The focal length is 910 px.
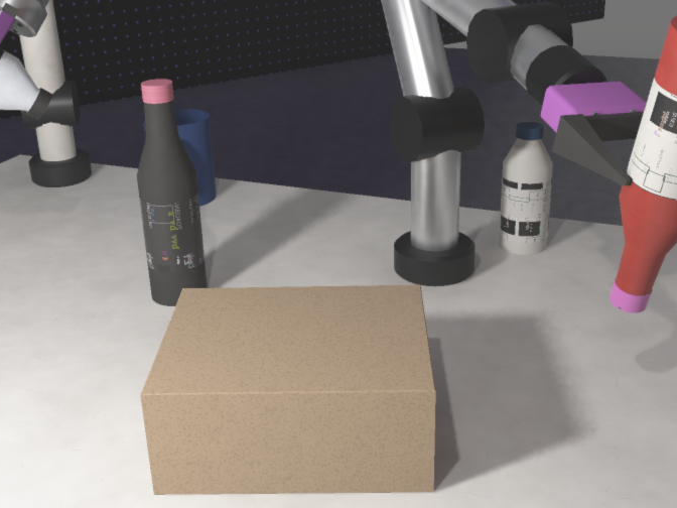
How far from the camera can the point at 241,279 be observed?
1013 mm

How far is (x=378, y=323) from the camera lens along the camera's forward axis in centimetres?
72.7

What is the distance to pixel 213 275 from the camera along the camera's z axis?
3.362ft

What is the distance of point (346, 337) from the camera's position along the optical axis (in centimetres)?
70.7

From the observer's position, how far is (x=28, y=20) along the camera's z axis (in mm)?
890

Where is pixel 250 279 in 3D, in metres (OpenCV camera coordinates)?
(-0.098, 0.029, 1.013)

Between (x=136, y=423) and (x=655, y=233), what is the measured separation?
442mm

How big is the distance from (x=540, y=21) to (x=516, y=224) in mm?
271

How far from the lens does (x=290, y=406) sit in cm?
64.2

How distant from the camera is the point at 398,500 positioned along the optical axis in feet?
2.179

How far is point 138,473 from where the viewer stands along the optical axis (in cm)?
70.2

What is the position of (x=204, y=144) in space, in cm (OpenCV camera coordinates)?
(-17.8, -14.5, 120.3)

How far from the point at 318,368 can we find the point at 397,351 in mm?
63

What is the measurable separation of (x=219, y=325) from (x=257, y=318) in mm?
32

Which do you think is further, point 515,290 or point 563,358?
point 515,290

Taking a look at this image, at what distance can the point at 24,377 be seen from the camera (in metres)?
0.835

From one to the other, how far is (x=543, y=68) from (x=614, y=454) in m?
0.327

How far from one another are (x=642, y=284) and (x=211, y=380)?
13.40 inches

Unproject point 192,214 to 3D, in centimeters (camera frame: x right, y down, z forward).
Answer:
(-14.9, -4.1, 93.0)
